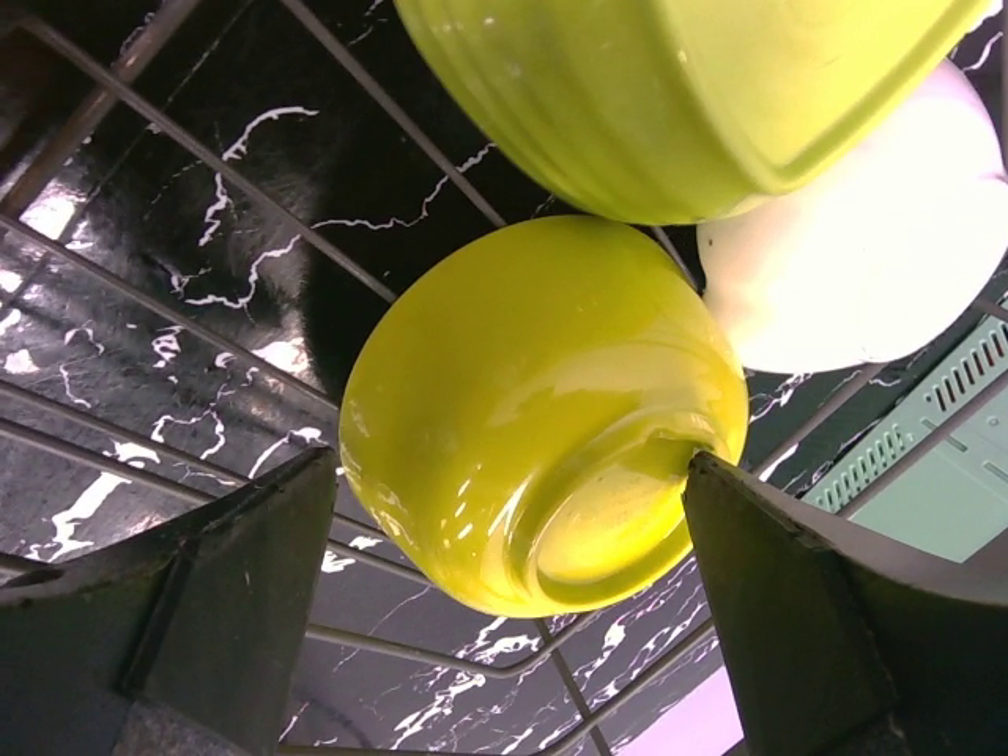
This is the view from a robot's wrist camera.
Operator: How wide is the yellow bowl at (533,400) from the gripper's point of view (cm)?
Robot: 9 cm
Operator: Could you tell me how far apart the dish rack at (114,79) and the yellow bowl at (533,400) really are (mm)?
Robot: 102 mm
